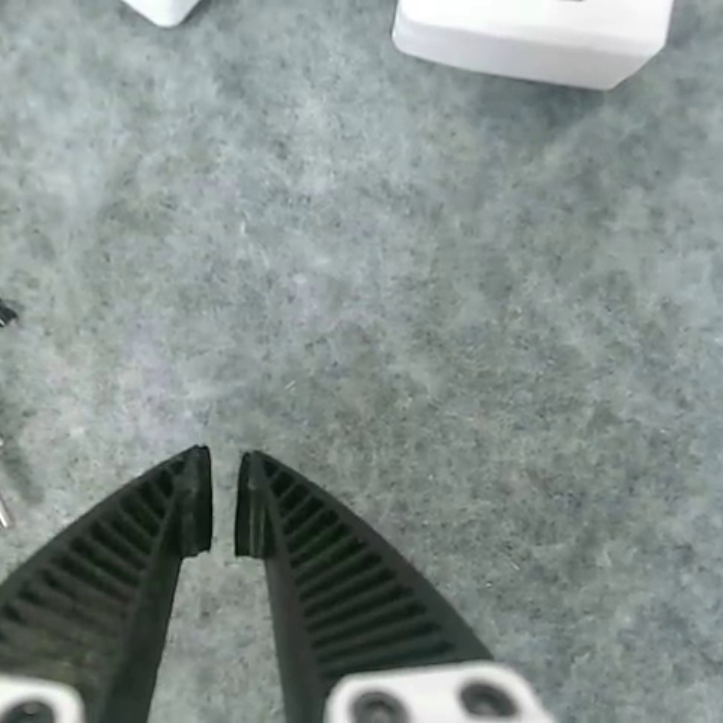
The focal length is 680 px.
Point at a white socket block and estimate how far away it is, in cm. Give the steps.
Location: (532, 32)
Opposite edges: (395, 45), (663, 45)
Apparent size = 663 − 395 = 268 px
Physical size ≈ 5.1 cm
Depth = focal length × physical size ÷ apparent size = 680 × 5.1 ÷ 268 = 12.9 cm
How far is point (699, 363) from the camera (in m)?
0.16
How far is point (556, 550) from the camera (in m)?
0.16
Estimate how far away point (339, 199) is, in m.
0.15
